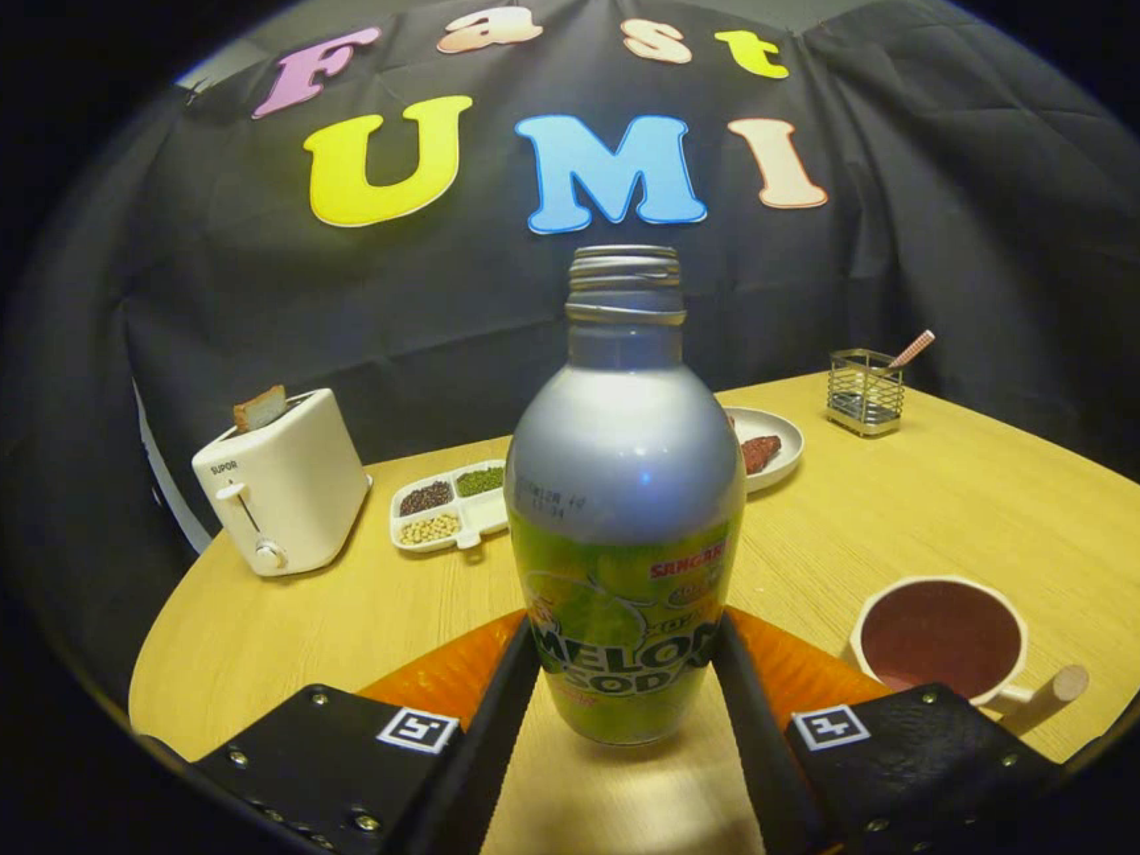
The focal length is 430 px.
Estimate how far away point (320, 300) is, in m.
0.506
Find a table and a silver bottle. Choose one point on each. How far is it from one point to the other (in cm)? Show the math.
Table: pixel (959, 509), depth ≈ 29.4 cm
Silver bottle: pixel (625, 484), depth ≈ 8.4 cm
Offset across the image ≈ 29.3 cm
Depth offset = 29.4 - 8.4 = 21.0 cm
Total distance = √(offset across the image² + depth offset²) = √(29.3² + 21.0²) = 36.0 cm
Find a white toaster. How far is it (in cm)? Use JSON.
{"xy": [285, 484], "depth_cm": 30.2}
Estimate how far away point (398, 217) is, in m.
0.502
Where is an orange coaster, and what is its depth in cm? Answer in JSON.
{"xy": [437, 677], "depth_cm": 9.2}
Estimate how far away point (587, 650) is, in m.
0.104
